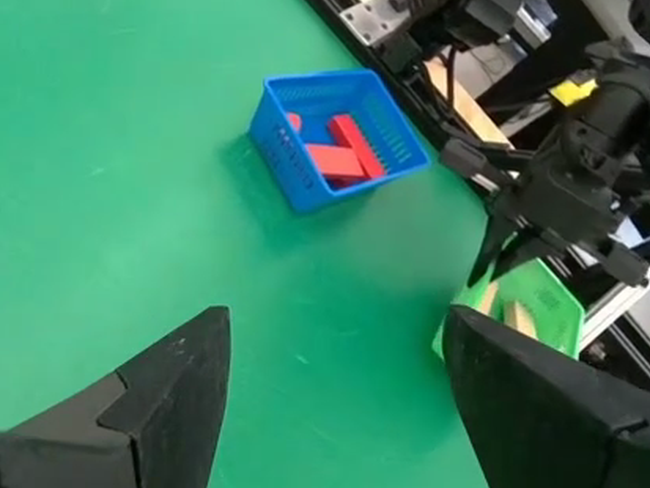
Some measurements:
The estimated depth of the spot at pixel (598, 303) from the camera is 58.4 cm.
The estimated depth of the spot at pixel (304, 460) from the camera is 33.7 cm.
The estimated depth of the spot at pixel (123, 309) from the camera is 30.8 cm.
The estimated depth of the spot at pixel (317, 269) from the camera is 42.0 cm.
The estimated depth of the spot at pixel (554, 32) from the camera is 86.5 cm.
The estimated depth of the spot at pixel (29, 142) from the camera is 31.9 cm.
